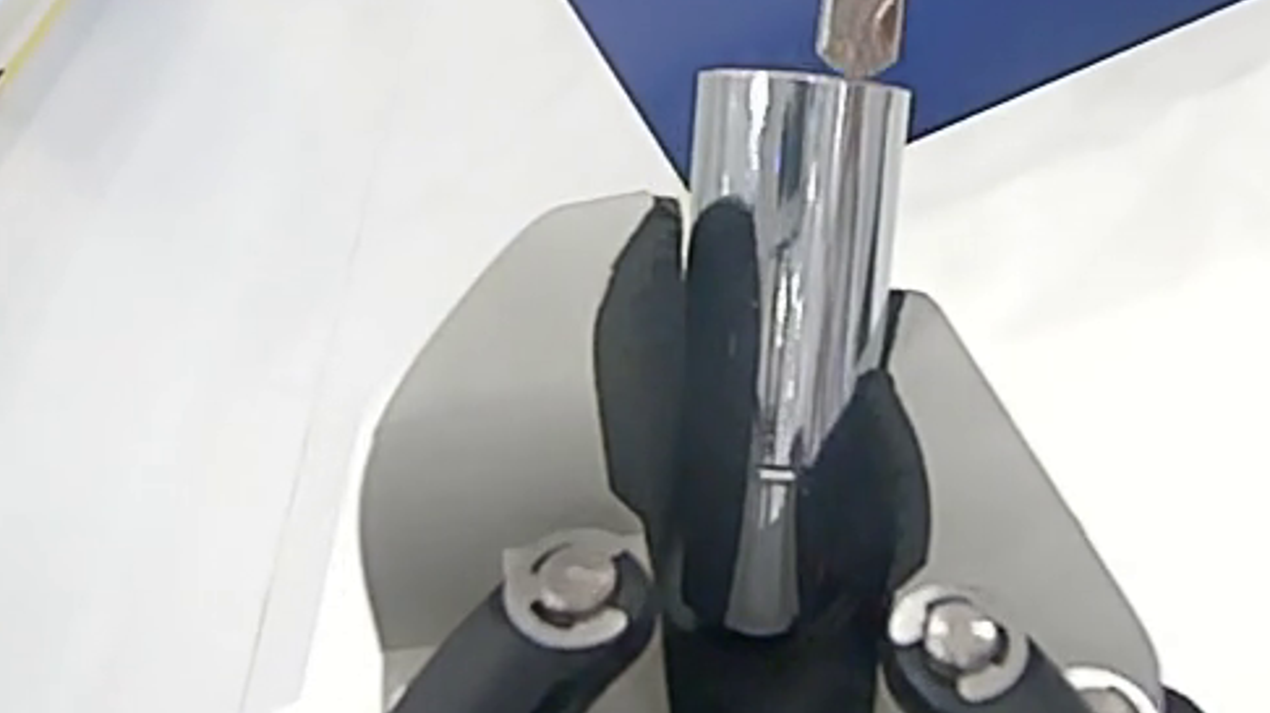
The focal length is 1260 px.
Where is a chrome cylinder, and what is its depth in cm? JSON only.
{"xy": [803, 150], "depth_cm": 10.6}
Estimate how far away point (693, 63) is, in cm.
68.3
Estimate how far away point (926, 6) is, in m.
0.659
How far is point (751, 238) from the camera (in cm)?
10.8
